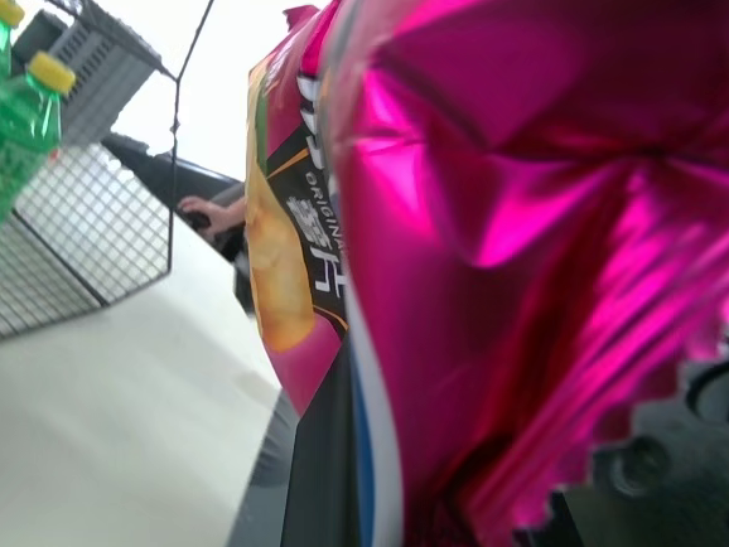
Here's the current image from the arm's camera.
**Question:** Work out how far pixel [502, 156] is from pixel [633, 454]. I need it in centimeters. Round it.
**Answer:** 5 centimeters.

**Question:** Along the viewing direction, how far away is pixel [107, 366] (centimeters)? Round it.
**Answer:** 40 centimeters.

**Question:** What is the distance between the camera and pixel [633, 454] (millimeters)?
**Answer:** 74 millimeters.

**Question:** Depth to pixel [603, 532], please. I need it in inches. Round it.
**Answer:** 3 inches.

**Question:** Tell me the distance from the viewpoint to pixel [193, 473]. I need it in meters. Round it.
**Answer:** 0.37 meters.

